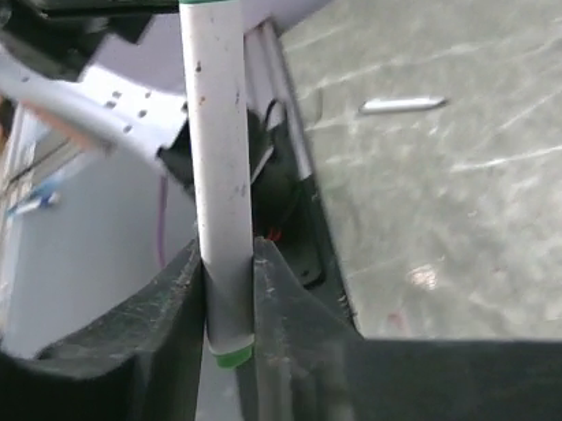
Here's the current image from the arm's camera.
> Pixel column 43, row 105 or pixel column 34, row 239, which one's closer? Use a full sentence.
Of the two, pixel column 34, row 239 and pixel column 43, row 105, the one nearest the camera is pixel column 43, row 105.
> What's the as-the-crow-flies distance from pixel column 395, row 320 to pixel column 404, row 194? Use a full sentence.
The distance separating pixel column 395, row 320 and pixel column 404, row 194 is roughly 11.3 centimeters.
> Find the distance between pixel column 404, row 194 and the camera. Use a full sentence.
The distance from the camera to pixel column 404, row 194 is 48.3 centimeters.
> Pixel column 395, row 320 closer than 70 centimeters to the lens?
yes
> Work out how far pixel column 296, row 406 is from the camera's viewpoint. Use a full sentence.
Pixel column 296, row 406 sits 4.4 centimeters from the camera.
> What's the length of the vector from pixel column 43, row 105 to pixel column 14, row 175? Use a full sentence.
The distance from pixel column 43, row 105 to pixel column 14, row 175 is 57.0 centimeters.
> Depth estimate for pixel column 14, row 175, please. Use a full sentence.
In this image, the depth of pixel column 14, row 175 is roughly 95.9 centimeters.
